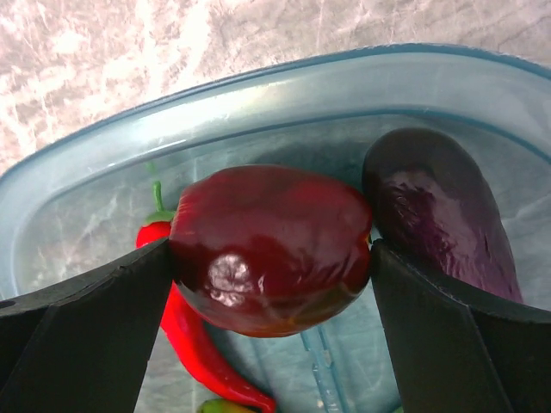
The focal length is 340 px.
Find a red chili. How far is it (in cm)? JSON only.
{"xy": [211, 367], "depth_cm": 21.7}
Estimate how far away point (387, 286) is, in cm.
9.1
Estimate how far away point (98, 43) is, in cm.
17.9
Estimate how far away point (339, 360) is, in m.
0.215
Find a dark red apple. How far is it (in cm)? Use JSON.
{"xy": [269, 238], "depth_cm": 10.8}
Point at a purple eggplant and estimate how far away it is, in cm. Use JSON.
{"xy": [427, 191], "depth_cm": 11.8}
